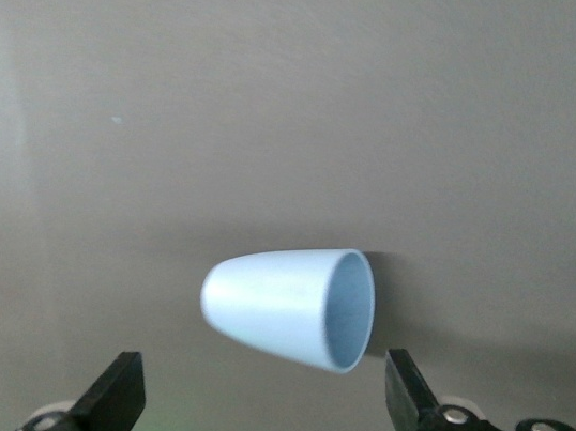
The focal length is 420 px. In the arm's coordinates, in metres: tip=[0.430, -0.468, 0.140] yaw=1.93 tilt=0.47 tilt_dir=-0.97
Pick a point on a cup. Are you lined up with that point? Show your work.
Cup: pixel (300, 306)
Where the gripper would land: (363, 277)
Error right in the image ≈ -0.023 m
Error up in the image ≈ -0.004 m
Image right, in the arm's axes = (cos(yaw), sin(yaw)) = (cos(1.93), sin(1.93)) = (-0.352, 0.936)
Image up, in the arm's axes = (-sin(yaw), cos(yaw)) = (-0.936, -0.352)
Move = error right × image right + error up × image up = -0.023 × (-0.352, 0.936) + (-0.004) × (-0.936, -0.352) = (0.012, -0.020) m
New position = tip + move = (0.430, -0.468) + (0.012, -0.020) = (0.442, -0.488) m
Length of the move = √(0.012² + (-0.020)²) = 0.023 m
Lined up (within 0.02 m)? 0.023 ≥ 0.02, so no
